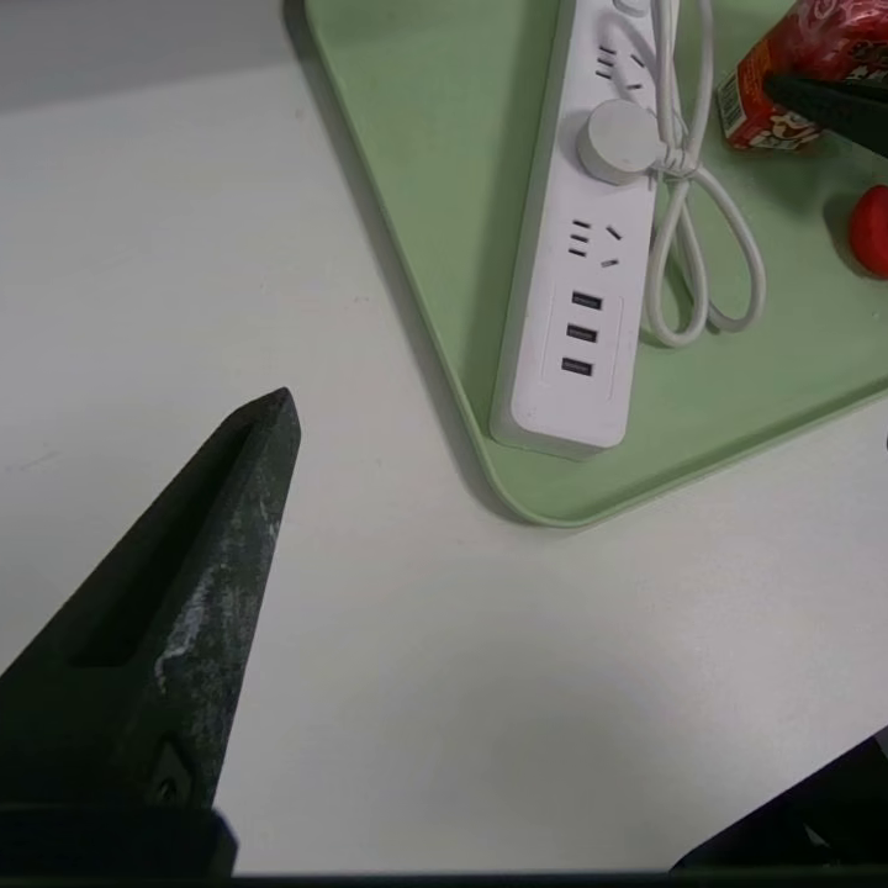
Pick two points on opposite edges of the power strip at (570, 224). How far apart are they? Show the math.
Actual span: about 5.3 cm
Edges: (524, 217), (650, 236)
Apparent span = sqrt((650 - 524)^2 + (236 - 217)^2) = 127 px
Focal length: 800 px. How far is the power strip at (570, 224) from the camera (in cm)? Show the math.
Distance from the camera = focal length * actual span / apparent span = 800 * 5.3 / 127 = 33.4 cm
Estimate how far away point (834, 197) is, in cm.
40.6
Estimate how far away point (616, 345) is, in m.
0.32
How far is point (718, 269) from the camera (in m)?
0.38
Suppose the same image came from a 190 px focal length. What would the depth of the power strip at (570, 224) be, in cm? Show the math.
Distance from the camera = focal length * actual span / apparent span = 190 * 5.3 / 127 = 7.9 cm
